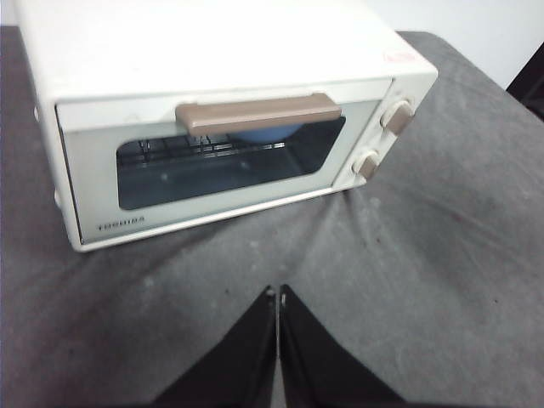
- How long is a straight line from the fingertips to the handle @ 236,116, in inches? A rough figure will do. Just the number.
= 7
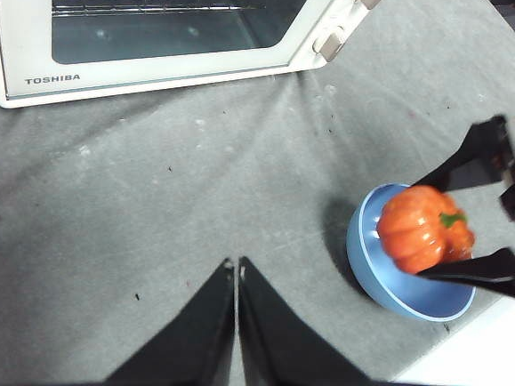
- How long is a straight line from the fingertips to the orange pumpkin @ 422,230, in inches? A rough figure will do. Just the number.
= 10
